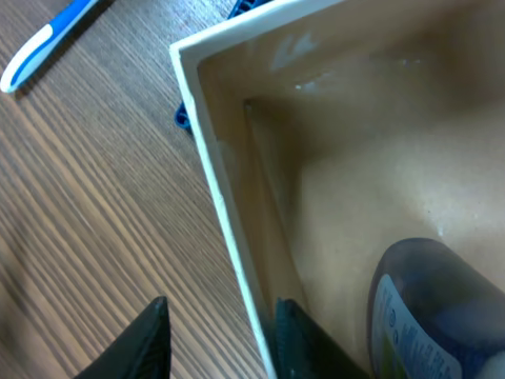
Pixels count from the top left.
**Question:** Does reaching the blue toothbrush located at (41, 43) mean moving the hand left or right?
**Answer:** left

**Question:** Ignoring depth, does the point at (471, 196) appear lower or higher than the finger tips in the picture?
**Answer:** higher

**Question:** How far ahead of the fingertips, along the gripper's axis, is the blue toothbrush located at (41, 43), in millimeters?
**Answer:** 129 millimeters

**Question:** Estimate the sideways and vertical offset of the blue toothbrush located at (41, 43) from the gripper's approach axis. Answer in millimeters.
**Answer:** left: 105 millimeters, then up: 66 millimeters

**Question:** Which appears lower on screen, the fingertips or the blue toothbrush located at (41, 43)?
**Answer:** the fingertips

